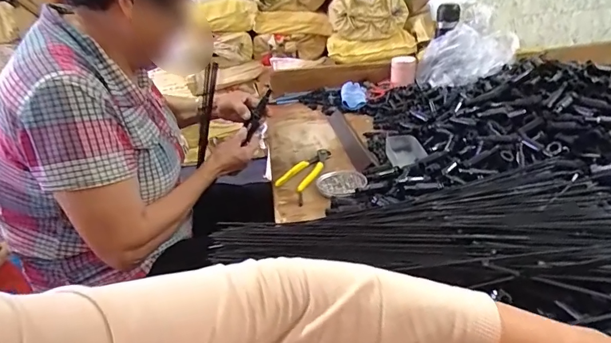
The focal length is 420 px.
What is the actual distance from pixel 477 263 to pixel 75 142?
0.570m

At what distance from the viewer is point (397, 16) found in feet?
6.549

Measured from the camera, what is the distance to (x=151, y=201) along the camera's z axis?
753mm

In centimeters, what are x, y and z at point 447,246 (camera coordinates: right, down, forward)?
(16.8, 8.8, 50.1)

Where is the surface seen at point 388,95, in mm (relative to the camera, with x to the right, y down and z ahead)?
(215, -196, 1091)

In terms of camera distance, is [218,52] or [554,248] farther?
[218,52]

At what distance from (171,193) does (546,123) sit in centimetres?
67.8

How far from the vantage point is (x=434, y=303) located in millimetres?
299

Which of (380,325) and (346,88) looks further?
(346,88)

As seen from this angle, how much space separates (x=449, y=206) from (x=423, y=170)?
14.9 cm

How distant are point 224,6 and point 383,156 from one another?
1.695 meters

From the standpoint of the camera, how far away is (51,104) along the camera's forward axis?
610mm

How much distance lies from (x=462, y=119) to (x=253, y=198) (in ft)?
1.615

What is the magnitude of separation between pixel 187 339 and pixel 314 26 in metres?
2.150

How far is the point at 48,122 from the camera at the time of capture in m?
0.612

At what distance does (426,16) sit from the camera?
206.8 centimetres

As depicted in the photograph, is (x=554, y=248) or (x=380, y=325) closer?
(x=380, y=325)

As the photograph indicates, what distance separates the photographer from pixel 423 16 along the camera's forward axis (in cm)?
207.7

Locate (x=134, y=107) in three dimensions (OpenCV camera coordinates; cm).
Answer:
(-29.4, -11.1, 72.8)

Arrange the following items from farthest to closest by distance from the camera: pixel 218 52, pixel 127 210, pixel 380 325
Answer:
pixel 218 52 > pixel 127 210 > pixel 380 325

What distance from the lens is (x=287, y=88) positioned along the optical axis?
1.260 meters

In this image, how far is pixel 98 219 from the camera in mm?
705

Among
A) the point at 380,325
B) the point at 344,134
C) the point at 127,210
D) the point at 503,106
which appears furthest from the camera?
the point at 344,134
